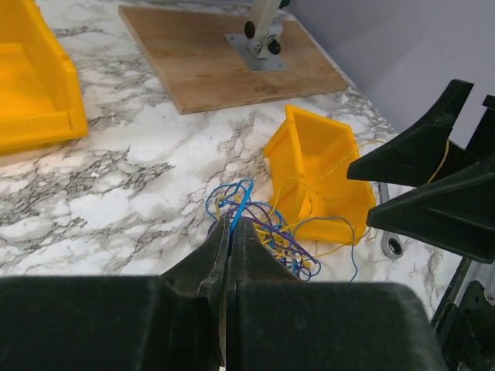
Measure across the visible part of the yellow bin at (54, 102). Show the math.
True span ≈ 12.5 cm
Edge pixels: (44, 22), (44, 143)
Apparent span = 143 - 22 = 121 px
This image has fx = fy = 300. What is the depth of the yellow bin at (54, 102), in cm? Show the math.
Distance = focal length × true span / apparent span = 300 × 12.5 / 121 = 31.0 cm
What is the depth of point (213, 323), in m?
0.061
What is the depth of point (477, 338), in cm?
44.7
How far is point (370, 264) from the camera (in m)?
0.447
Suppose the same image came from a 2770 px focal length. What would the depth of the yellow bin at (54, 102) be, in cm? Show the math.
Distance = focal length × true span / apparent span = 2770 × 12.5 / 121 = 286.2 cm
